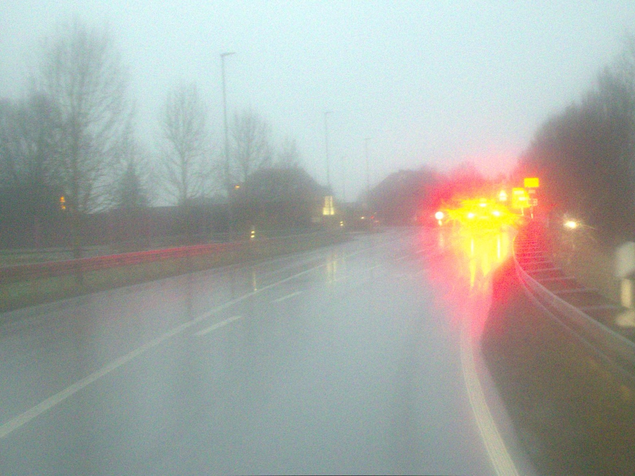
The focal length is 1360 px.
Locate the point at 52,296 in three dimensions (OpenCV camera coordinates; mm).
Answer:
(-5309, 1176, 27344)

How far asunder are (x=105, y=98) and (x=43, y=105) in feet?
6.21

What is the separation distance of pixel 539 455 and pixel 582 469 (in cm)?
35

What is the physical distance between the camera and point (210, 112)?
56.7 m

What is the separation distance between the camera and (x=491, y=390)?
11621 millimetres

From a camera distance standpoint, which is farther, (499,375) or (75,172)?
(75,172)

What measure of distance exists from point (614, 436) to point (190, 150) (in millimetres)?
48175

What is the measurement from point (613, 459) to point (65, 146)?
1376 inches

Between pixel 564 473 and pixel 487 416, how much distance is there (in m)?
2.04

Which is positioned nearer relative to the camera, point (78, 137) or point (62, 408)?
point (62, 408)

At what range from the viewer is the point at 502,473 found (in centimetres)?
807

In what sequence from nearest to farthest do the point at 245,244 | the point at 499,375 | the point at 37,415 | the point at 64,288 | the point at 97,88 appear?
the point at 37,415
the point at 499,375
the point at 64,288
the point at 97,88
the point at 245,244

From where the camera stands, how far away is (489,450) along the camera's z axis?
846cm

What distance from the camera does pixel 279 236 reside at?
173 ft

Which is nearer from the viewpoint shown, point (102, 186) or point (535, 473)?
point (535, 473)

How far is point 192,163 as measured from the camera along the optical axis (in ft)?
184

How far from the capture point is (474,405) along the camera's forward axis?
1092 centimetres

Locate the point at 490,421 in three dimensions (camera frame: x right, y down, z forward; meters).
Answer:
(1.25, 1.33, 9.85)

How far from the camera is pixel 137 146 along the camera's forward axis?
42.2 metres

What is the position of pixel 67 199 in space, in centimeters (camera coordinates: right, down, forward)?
(-759, -116, 4142)

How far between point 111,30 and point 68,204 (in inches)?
212

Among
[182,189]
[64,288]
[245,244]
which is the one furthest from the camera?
[182,189]

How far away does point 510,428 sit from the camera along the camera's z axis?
9.57 m
